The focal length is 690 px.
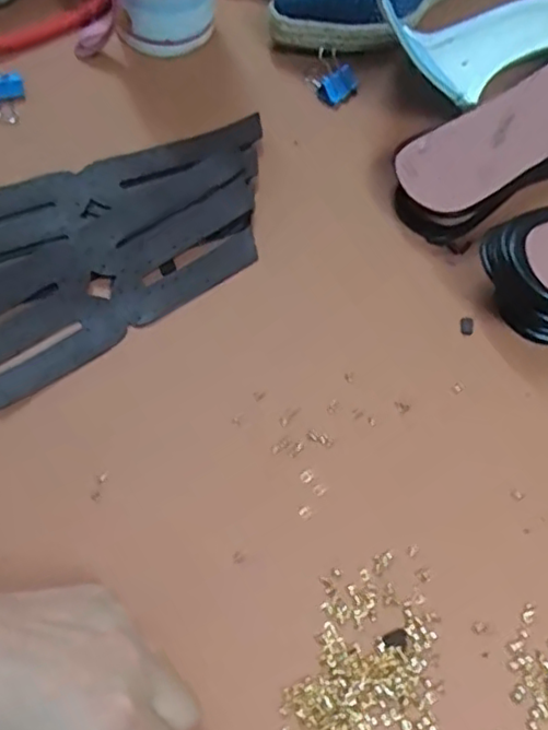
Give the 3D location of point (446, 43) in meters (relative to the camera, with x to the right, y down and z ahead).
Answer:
(0.115, -0.213, 0.473)

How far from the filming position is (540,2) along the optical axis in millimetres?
489

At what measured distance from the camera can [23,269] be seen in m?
0.37

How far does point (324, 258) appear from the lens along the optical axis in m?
0.40

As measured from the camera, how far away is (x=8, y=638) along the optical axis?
238 mm

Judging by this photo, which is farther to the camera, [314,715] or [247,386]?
[247,386]

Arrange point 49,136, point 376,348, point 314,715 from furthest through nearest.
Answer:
point 49,136 > point 376,348 > point 314,715

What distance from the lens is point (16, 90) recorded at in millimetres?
430

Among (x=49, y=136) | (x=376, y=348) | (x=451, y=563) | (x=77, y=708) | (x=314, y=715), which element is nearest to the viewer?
(x=77, y=708)

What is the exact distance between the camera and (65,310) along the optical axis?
36.9cm

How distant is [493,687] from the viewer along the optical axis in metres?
0.31

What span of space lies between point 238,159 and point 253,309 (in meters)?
0.10

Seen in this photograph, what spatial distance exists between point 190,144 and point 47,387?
17.2 cm

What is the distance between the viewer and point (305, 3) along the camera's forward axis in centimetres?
43.6

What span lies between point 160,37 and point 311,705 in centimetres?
39.8

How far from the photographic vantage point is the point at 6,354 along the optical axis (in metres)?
0.36

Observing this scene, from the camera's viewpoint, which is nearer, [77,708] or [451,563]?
[77,708]

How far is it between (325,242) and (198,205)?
7.6 cm

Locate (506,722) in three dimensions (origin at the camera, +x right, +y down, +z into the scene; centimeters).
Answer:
(10.3, 15.9, 30.0)

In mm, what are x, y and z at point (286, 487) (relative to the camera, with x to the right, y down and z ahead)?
(6, 61, 337)

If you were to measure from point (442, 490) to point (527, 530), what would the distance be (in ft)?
0.15

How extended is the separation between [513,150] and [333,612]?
0.930ft

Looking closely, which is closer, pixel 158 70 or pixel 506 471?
pixel 506 471
